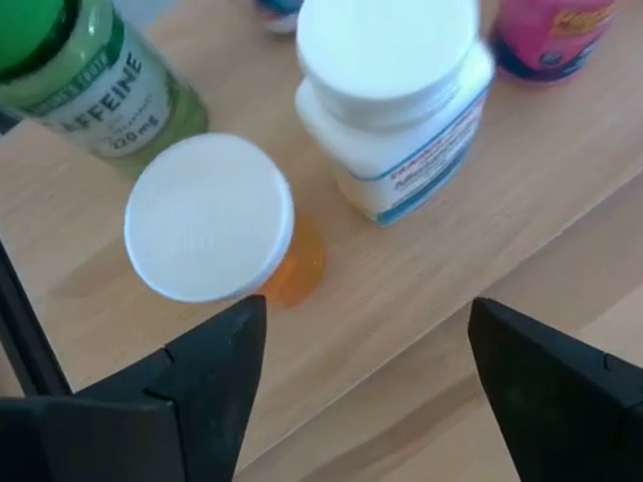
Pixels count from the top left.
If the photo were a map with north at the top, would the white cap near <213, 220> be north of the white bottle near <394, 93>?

no

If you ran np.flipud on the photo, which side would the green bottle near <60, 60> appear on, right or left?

left

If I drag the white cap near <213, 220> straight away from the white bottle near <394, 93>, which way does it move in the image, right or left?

left

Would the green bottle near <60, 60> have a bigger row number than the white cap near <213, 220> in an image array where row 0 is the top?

no

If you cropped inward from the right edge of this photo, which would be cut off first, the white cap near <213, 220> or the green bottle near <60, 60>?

the white cap

